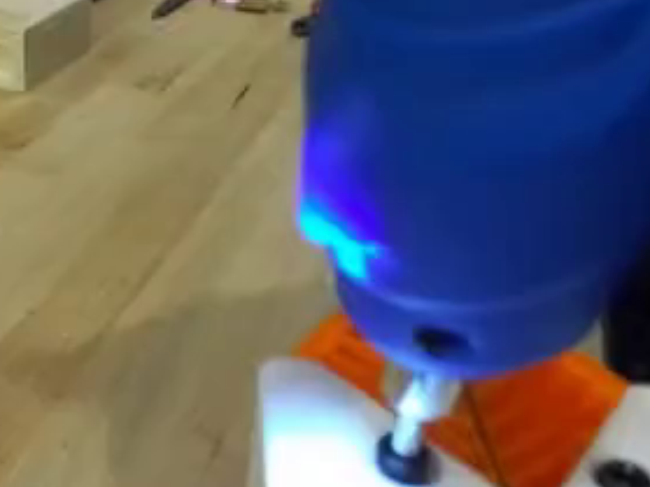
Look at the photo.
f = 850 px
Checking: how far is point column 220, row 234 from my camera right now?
Point column 220, row 234 sits about 0.510 meters away.
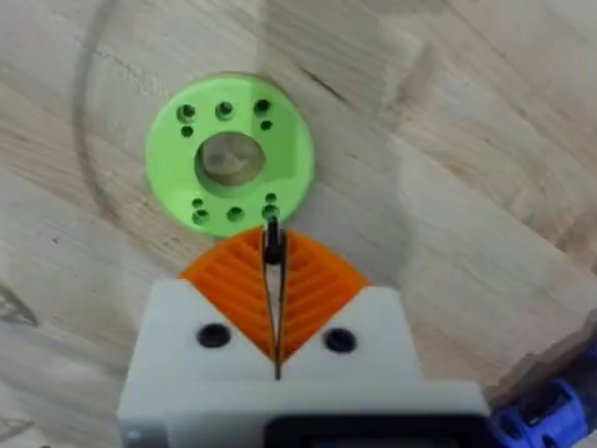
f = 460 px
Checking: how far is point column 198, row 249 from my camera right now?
Point column 198, row 249 sits about 0.279 meters away.
